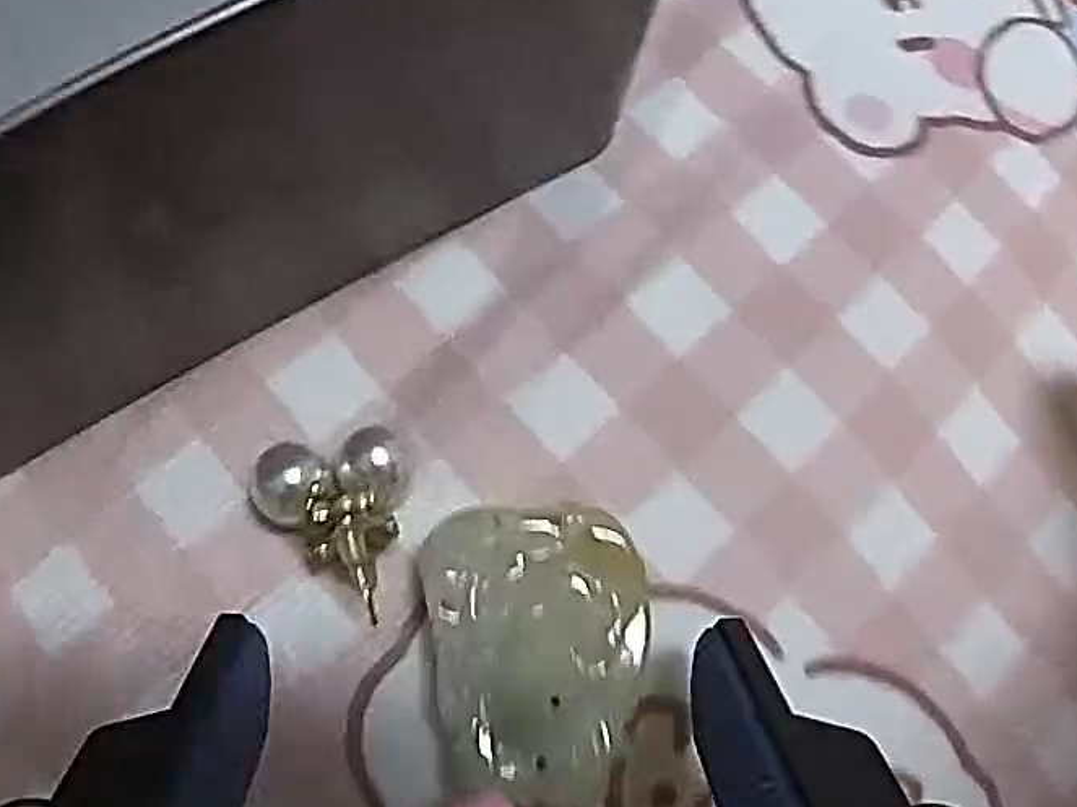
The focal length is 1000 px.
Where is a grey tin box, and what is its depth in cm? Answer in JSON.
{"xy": [90, 26], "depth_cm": 15.5}
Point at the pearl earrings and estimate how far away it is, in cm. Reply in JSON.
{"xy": [341, 489], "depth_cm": 13.6}
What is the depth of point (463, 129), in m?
0.124
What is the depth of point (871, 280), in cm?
15.1
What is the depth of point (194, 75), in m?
0.085
